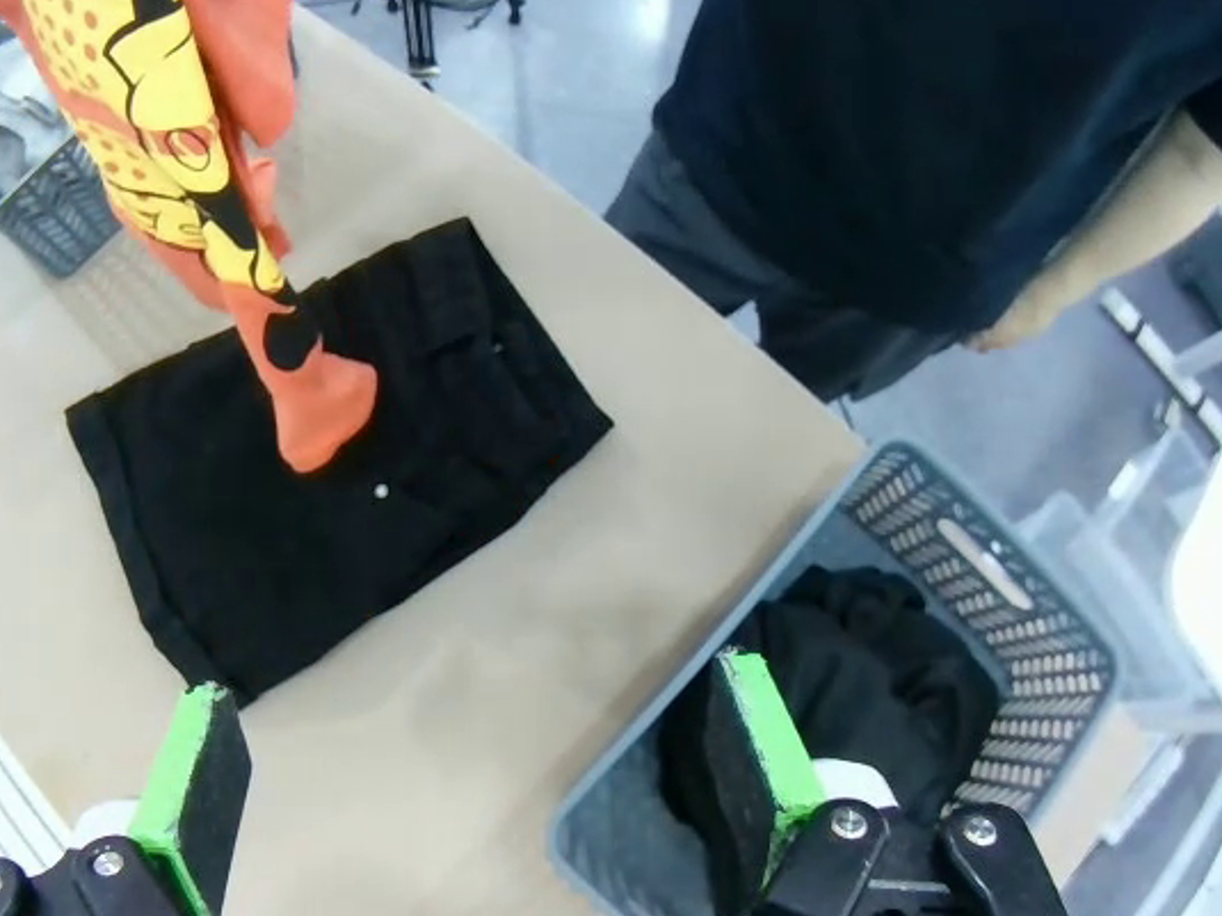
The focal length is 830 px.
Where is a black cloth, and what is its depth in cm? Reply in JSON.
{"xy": [256, 563], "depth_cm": 50.8}
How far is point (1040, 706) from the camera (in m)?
0.46
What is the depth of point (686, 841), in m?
0.49
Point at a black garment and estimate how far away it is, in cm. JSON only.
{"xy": [912, 94], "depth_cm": 46.3}
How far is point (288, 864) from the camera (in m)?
0.49
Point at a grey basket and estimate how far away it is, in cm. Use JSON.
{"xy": [903, 517], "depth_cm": 49.2}
